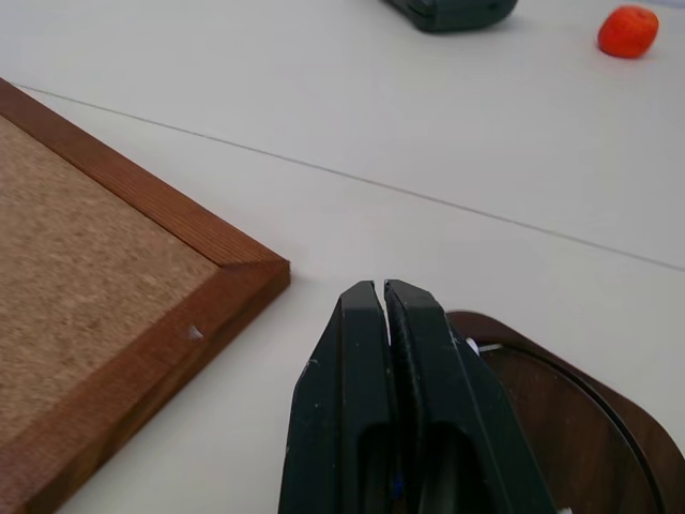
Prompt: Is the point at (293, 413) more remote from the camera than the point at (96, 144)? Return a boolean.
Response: false

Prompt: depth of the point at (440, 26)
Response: 0.316 metres

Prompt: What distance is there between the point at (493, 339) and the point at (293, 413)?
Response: 0.102 metres

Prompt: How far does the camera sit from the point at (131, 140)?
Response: 0.217 metres

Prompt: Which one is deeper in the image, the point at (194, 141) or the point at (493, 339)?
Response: the point at (194, 141)

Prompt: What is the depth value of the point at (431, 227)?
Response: 0.187 metres

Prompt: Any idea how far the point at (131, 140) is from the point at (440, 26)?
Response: 0.239 metres

